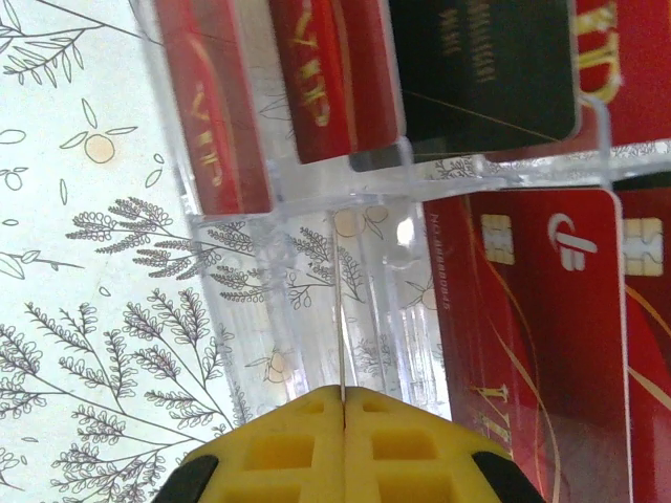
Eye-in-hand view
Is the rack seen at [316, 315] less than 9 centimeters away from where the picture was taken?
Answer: Nope
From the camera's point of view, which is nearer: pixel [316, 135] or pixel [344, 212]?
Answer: Should be pixel [316, 135].
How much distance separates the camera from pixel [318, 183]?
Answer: Approximately 14.7 centimeters.
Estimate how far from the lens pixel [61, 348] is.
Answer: Looks like 14.2 centimeters.
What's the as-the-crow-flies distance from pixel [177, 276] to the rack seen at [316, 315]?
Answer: I get 5.3 centimeters.
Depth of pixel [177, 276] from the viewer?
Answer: It's 14.7 centimeters away.
